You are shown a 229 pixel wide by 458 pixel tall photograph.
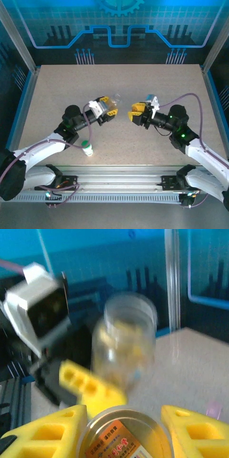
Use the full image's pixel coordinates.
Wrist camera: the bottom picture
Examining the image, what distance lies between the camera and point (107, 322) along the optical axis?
0.12 metres

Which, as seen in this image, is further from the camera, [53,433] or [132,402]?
[132,402]

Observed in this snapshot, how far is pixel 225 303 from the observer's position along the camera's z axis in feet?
2.10

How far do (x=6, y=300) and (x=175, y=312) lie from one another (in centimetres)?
83.9

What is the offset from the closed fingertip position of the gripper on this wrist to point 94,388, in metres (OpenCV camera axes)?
(-0.022, 0.002, 0.066)

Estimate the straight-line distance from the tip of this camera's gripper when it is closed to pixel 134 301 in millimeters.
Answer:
74

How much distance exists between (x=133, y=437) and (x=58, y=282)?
13.6 cm

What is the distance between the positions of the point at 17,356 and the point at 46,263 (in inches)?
19.09

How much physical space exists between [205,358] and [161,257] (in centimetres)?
46.5

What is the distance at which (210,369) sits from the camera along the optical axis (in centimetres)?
57.2

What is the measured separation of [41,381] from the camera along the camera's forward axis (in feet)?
0.60

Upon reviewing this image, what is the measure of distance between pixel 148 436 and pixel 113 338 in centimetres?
6.7

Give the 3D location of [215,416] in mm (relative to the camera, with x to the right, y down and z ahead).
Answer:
(233, 167, 414)

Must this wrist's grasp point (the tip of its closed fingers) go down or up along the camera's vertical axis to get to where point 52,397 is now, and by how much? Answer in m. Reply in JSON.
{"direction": "down", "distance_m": 0.019}

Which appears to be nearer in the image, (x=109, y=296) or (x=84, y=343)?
(x=84, y=343)

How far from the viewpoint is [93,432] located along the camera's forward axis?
73 mm

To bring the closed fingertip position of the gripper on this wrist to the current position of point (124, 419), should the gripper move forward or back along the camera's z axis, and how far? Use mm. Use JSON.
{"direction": "back", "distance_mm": 17}

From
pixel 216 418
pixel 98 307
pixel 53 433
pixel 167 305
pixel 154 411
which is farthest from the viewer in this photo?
pixel 167 305

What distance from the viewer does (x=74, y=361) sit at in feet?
0.68

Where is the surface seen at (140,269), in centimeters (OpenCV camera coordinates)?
(11.0, -30.8, 77.1)

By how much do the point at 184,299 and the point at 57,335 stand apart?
76.8 centimetres

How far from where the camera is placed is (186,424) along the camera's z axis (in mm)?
68

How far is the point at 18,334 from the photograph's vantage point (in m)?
0.18

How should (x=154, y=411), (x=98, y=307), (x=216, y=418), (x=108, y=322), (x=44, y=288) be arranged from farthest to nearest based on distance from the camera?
1. (x=98, y=307)
2. (x=154, y=411)
3. (x=216, y=418)
4. (x=44, y=288)
5. (x=108, y=322)

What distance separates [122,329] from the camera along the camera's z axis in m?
0.12

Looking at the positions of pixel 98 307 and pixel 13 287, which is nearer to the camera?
pixel 13 287

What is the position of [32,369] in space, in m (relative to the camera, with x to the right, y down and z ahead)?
(-0.079, 0.025, 0.183)
